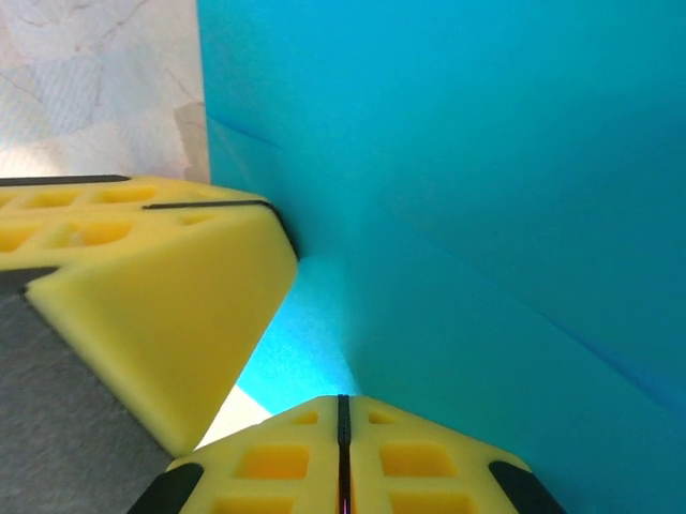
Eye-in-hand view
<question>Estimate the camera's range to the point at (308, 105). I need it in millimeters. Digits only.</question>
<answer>63</answer>
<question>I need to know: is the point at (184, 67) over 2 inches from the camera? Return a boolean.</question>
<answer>true</answer>
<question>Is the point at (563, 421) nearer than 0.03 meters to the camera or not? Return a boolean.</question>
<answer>false</answer>
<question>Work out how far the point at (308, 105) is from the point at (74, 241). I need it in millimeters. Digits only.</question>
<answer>41</answer>
